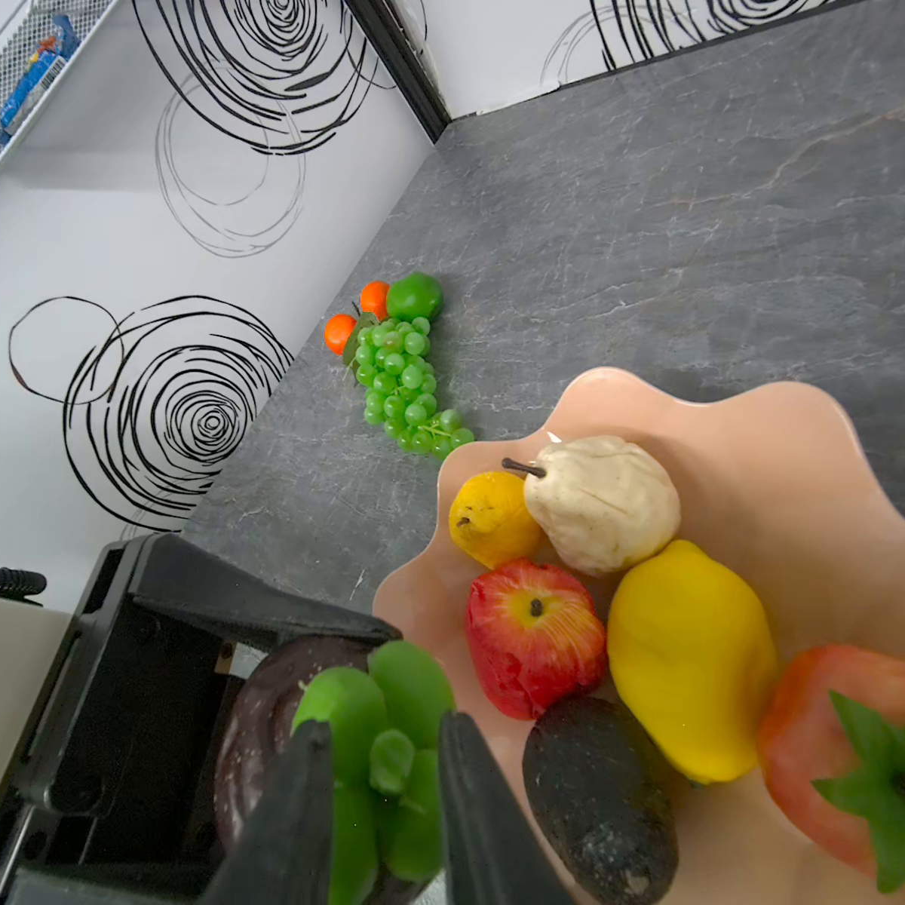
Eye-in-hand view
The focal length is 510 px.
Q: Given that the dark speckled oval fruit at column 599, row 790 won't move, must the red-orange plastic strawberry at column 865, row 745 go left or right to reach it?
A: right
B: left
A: B
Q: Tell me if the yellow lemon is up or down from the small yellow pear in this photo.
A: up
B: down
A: B
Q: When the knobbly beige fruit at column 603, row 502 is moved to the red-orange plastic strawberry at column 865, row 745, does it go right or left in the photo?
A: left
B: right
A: B
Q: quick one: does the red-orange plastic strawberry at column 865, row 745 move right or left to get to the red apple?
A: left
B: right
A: A
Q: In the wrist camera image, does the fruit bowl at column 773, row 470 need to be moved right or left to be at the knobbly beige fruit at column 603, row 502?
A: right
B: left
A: B
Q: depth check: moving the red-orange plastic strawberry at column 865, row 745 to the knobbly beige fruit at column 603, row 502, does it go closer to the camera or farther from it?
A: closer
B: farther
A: B
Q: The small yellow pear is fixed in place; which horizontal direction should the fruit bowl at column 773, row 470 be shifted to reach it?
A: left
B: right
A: A
